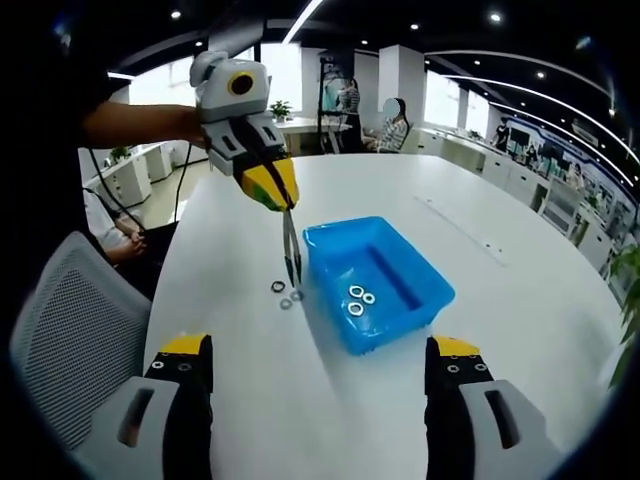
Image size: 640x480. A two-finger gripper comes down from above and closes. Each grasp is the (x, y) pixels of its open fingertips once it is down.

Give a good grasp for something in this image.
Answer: [[299, 269], [330, 265]]

